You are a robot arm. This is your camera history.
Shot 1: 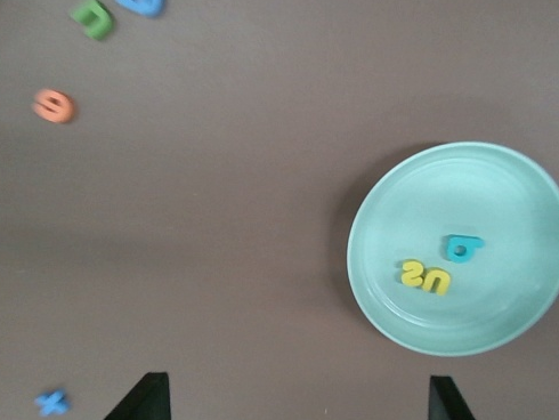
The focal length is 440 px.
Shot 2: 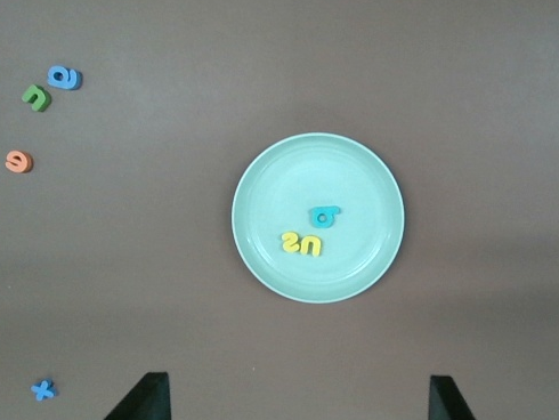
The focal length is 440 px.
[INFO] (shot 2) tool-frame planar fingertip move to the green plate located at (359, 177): right by 1.8 inches; up by 2.9 inches
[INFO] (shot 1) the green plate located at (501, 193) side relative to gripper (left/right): right
